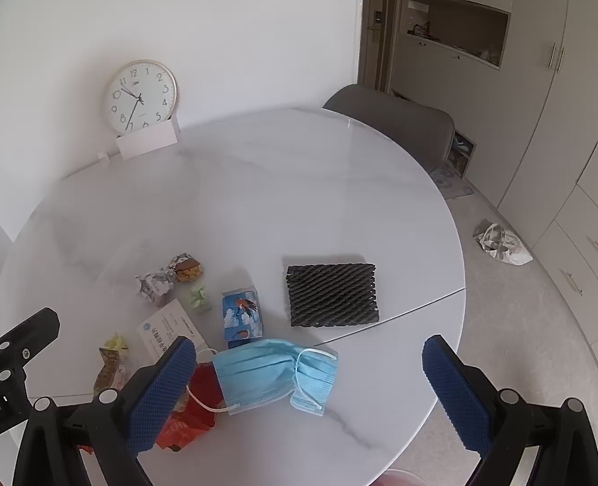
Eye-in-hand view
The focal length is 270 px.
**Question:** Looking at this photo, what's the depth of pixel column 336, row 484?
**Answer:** 227 millimeters.

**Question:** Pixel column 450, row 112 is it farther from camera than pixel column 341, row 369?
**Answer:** Yes.

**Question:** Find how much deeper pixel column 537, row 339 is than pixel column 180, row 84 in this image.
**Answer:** 295 millimeters.

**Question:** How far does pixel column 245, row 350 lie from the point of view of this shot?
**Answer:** 300 millimeters.

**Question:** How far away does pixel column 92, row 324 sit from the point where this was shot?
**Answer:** 369 millimeters.

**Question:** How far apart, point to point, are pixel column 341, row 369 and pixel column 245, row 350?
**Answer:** 130 millimeters.

